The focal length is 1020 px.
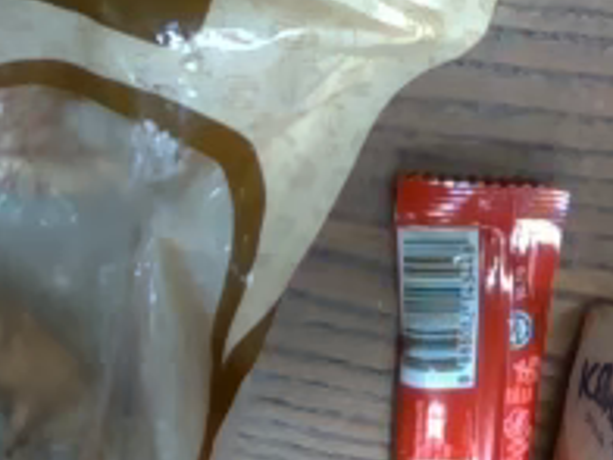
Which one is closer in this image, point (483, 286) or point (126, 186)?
point (126, 186)

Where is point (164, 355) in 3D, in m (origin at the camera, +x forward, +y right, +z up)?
(0.190, -0.024, -0.022)

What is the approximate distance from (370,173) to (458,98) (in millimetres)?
22

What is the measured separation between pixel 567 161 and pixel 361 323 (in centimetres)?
5.3

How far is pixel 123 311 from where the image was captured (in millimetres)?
187

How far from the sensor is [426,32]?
0.545ft

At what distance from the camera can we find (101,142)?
0.168 metres

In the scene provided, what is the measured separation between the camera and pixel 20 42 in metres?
0.159

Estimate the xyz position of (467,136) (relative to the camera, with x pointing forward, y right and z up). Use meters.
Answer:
(0.197, 0.032, 0.018)

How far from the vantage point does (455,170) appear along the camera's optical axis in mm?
199

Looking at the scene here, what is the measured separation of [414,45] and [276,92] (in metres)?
0.024

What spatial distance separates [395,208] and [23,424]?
74 millimetres

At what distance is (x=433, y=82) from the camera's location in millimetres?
194

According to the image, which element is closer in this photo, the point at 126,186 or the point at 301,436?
the point at 126,186

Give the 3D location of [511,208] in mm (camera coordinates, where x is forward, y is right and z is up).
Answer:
(192, 40, 4)

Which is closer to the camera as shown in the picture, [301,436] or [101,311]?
[101,311]

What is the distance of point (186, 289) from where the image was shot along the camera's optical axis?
7.52 inches

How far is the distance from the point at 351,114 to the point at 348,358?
54mm

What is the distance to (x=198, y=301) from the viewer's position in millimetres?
194

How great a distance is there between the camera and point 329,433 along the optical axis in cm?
21.5

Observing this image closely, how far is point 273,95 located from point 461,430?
0.081m
